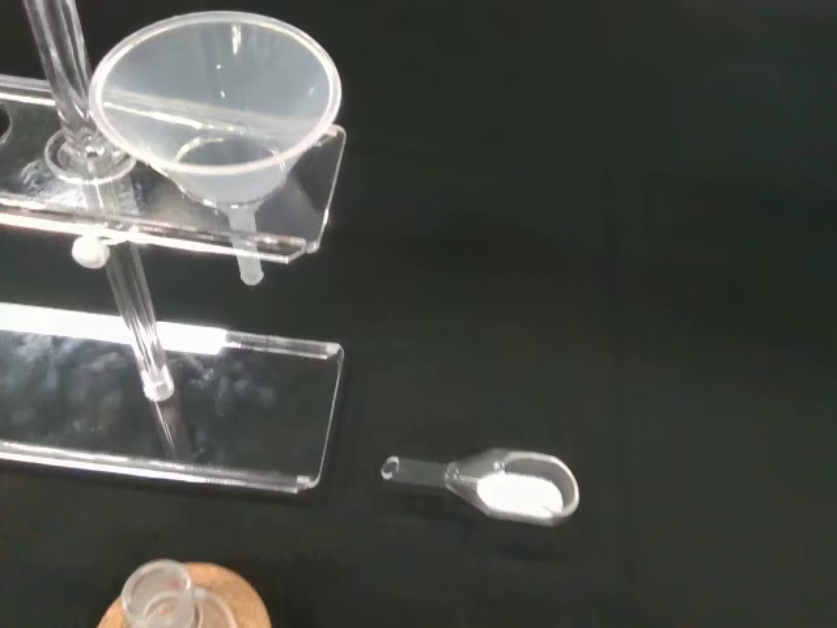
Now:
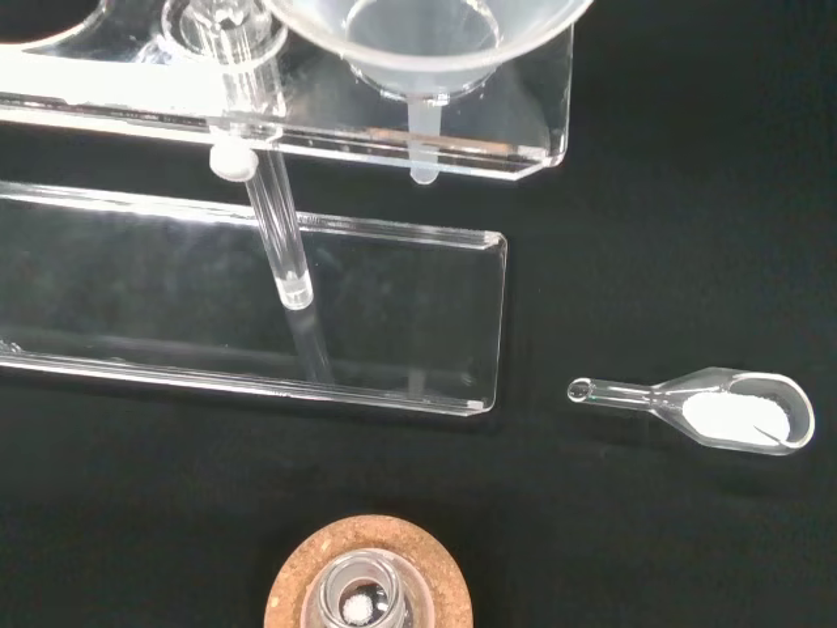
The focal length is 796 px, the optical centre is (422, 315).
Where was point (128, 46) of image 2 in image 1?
[17, 165]
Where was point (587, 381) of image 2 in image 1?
[396, 460]
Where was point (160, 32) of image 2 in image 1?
[42, 157]
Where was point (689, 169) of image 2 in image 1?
[500, 303]
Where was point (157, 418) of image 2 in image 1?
[22, 488]
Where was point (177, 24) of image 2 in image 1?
[55, 153]
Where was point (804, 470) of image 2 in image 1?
[574, 540]
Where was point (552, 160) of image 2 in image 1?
[315, 251]
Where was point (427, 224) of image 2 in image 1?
[279, 336]
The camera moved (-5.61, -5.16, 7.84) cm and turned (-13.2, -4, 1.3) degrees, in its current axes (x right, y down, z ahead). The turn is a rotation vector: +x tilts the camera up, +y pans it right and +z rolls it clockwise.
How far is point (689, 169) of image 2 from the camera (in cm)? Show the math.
Match in image 1: (500, 303)
Lens distortion: small
Without the rotation = (500, 303) rotated by (13.2, 4, -1.3) degrees = (558, 112)
Disparity in x = 558 - 689 = -131 px
Pixels from centre = 558 - 422 = 136 px
Depth = (focal length × move right - pixels from centre × move ahead) / disparity = (796 × (-5.61) - 136 × 7.84) / (-131) = (-4465.56 - 1066.24) / (-131) = -5531.8 / (-131) = 42.2 cm
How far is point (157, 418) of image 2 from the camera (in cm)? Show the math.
Match in image 1: (22, 488)
Lens distortion: small
Without the rotation = (22, 488) rotated by (13.2, 4, -1.3) degrees = (100, 307)
Disparity in y = 307 - 418 = -111 px
Pixels from centre = 307 - 315 = -8 px
Depth = (focal length × move down - pixels from centre × move ahead) / disparity = (796 × (-5.16) - (-8) × 7.84) / (-111) = (-4107.36 - (-62.72)) / (-111) = -4044.64 / (-111) = 36.4 cm
